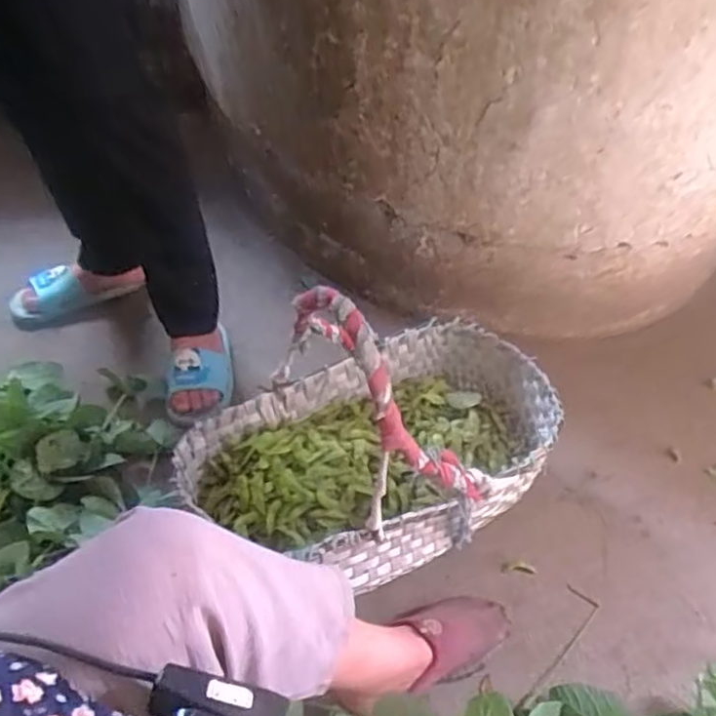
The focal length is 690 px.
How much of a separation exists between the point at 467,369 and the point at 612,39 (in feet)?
1.484

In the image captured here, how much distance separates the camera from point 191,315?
1157mm

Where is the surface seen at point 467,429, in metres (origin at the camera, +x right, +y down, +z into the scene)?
(0.149, 0.099, 0.918)

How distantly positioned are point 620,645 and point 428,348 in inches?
18.33

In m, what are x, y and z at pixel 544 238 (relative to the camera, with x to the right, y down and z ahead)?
(0.289, -0.179, 1.081)

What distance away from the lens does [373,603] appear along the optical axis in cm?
81.4

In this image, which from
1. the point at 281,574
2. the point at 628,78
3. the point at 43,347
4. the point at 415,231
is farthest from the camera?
the point at 43,347

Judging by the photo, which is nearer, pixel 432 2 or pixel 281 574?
pixel 281 574

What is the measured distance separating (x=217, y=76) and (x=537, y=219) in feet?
2.649

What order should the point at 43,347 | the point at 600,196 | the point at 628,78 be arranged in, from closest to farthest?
the point at 628,78 → the point at 600,196 → the point at 43,347

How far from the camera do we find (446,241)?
3.727 ft

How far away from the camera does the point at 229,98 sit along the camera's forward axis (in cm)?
147.3

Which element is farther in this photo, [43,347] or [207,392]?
[43,347]

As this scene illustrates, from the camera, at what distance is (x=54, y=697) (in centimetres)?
32.7

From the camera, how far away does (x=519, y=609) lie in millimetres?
818

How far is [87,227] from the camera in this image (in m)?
1.353

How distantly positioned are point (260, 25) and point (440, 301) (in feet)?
1.821

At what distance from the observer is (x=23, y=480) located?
33.96 inches

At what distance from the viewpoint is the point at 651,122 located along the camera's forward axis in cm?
94.9

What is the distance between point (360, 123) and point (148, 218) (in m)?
0.442

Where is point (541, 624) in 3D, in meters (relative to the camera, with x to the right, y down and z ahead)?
(0.225, 0.327, 0.800)

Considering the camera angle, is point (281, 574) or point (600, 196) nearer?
point (281, 574)

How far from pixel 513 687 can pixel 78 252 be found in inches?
47.28
